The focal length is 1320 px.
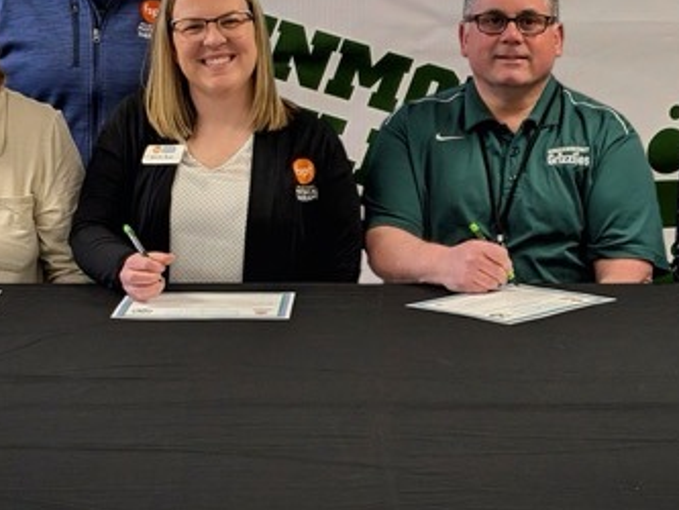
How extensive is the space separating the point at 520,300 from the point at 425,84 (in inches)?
60.0

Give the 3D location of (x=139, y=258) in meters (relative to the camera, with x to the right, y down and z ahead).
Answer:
(-0.31, 0.00, 2.02)

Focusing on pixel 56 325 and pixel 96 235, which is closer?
pixel 56 325

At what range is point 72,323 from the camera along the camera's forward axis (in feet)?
6.15

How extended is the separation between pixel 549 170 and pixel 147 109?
0.75m

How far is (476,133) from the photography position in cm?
250

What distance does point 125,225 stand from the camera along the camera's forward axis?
7.10 ft

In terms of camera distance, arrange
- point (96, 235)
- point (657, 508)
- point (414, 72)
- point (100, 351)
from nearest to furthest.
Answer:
point (657, 508) → point (100, 351) → point (96, 235) → point (414, 72)

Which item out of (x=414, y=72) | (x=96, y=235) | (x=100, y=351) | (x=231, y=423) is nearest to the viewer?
(x=231, y=423)

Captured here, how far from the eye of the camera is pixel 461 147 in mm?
2489

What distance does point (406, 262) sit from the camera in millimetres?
2320

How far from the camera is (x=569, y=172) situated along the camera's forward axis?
2466 millimetres

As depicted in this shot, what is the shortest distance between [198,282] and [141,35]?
865 mm

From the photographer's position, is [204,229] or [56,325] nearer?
[56,325]

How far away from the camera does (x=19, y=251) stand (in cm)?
231

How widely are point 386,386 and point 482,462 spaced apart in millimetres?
283

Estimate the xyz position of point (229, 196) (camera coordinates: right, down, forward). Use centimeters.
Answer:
(-19, -10, 227)

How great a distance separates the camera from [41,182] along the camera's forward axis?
92.7 inches

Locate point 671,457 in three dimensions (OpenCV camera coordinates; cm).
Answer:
(33, 20, 131)

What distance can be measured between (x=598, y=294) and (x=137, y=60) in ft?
4.07

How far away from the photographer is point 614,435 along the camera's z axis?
1.38 m

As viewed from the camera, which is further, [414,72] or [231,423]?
[414,72]

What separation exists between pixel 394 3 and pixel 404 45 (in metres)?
0.11
